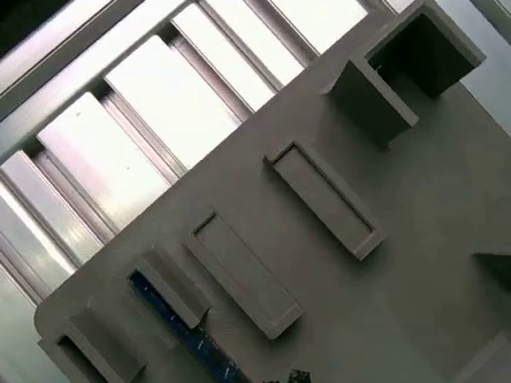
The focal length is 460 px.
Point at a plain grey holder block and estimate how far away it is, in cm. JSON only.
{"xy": [320, 188], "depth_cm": 18.6}
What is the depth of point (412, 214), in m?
0.195
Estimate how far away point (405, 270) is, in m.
0.194
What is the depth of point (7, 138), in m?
0.201
